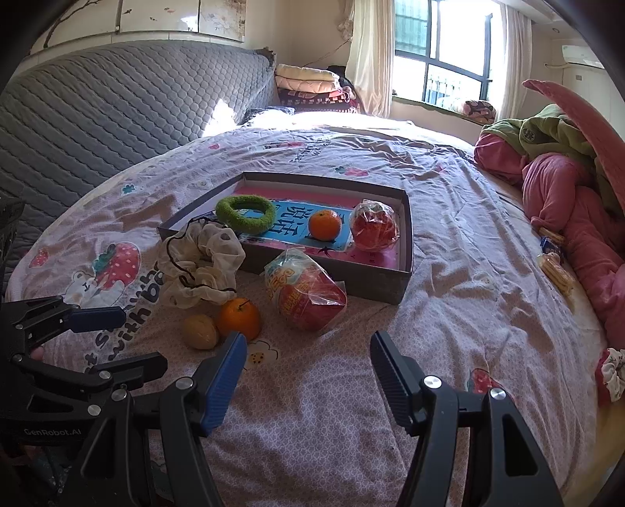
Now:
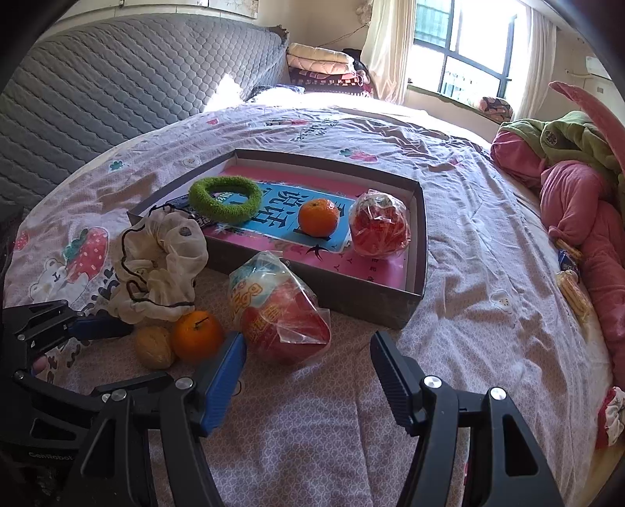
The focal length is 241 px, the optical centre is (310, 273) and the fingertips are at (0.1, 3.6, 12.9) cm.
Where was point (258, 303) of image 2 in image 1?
[292, 281]
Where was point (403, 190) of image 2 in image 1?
[392, 199]
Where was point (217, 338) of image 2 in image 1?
[255, 317]
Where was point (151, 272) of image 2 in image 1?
[197, 269]
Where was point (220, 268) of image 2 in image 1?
[249, 268]
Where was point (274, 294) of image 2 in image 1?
[303, 274]
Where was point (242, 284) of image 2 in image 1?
[278, 270]
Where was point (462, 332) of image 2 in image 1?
[450, 306]
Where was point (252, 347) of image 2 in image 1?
[288, 315]
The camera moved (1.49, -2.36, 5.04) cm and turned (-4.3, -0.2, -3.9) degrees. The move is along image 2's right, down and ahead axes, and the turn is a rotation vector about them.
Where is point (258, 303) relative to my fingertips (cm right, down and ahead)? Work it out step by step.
In image 1: (292, 281)
Lens distortion: small
With the camera's turn undone = (292, 281) rotated by (4.3, 0.2, 3.9) degrees = (293, 262)
Disparity in y = 262 - 303 = -41 px
Pixels from centre = 262 - 273 = -11 px
Depth = (focal length · move down - pixels from centre · move ahead) / disparity = (241 · (-2.36) - (-11) · 5.04) / (-41) = (-568.76 - (-55.44)) / (-41) = -513.32 / (-41) = 12.5 cm
Right of the camera = (x - centre x) · depth / focal length = (258 - 310) · 12.5 / 241 = -2.7 cm
Down from the camera = (y - centre y) · depth / focal length = (303 - 273) · 12.5 / 241 = 1.6 cm
From the fingertips = (right, down, depth) - fingertips = (-2.7, 1.6, 12.5) - (0.1, 3.6, 12.9) = (-2.8, -2.0, -0.4) cm
Between the fingers? no
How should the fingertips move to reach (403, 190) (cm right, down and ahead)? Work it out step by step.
In image 1: (392, 199)
Lens distortion: small
With the camera's turn undone = (392, 199) rotated by (4.3, 0.2, 3.9) degrees = (401, 185)
Disparity in y = 185 - 190 = -5 px, too small to triangulate
Depth by eye ≈ 30.6 cm
Right of the camera ≈ 13.1 cm
Down from the camera ≈ -11.7 cm
From the fingertips = (right, down, depth) - fingertips = (13.1, -11.7, 30.6) - (0.1, 3.6, 12.9) = (13.0, -15.3, 17.7) cm
Between the fingers? no
